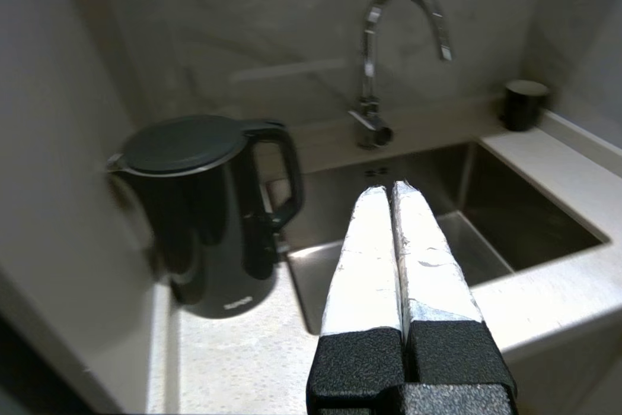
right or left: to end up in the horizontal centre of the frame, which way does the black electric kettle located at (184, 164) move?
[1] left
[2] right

2

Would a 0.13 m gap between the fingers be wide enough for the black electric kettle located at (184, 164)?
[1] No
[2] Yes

1

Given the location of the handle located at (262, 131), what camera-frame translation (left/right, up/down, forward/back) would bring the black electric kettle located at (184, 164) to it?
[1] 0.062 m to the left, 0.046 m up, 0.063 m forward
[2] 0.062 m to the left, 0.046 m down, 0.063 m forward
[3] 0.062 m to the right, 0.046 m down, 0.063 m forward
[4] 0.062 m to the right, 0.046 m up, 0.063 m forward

4

